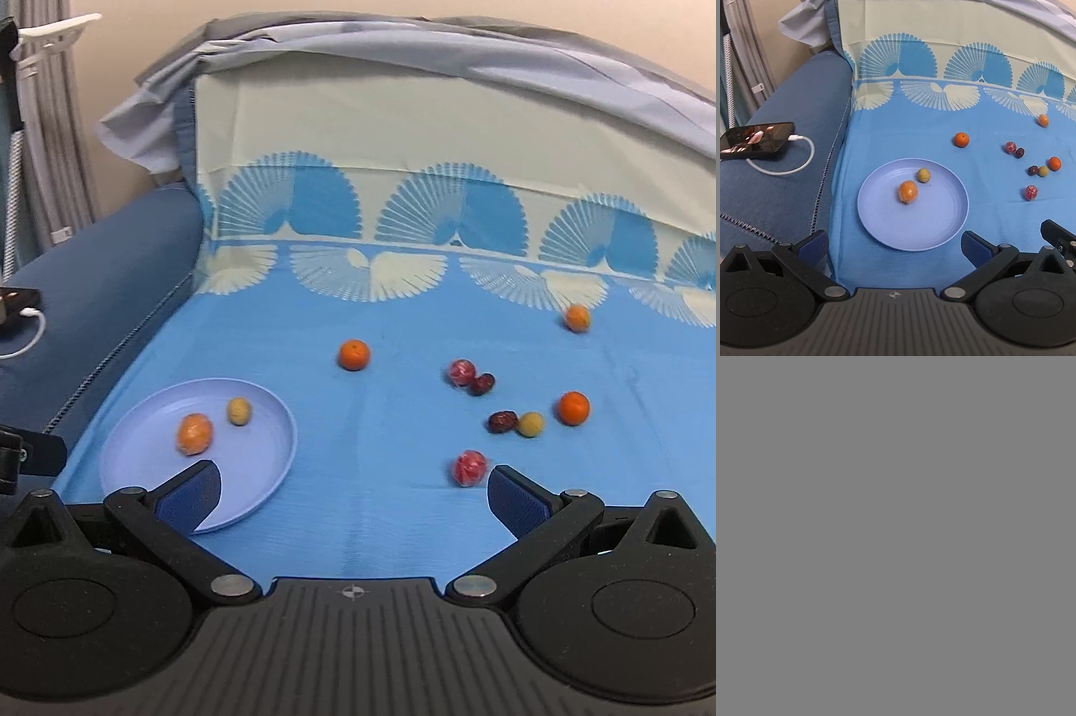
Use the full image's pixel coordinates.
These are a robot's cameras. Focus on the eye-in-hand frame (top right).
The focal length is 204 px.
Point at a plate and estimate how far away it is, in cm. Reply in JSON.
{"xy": [930, 227], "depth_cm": 35.3}
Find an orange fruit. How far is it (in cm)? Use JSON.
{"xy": [908, 192], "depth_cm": 37.0}
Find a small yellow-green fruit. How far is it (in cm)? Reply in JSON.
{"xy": [923, 175], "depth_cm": 40.6}
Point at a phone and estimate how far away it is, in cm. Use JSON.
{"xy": [753, 140], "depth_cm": 26.9}
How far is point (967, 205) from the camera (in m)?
0.353
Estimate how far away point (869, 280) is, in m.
0.298
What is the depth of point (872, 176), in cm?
40.6
